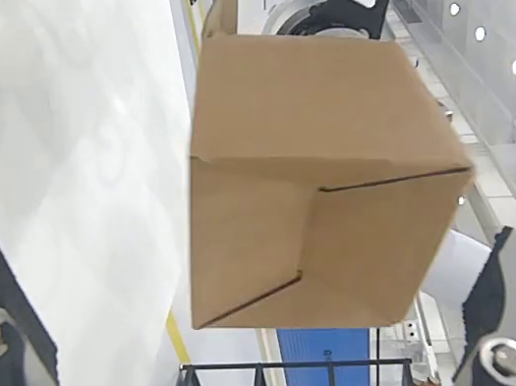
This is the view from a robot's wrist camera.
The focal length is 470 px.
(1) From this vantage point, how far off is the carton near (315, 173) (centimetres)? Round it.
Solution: 13 cm
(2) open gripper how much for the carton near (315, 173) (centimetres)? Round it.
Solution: 8 cm
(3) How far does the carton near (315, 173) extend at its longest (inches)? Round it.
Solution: 4 in
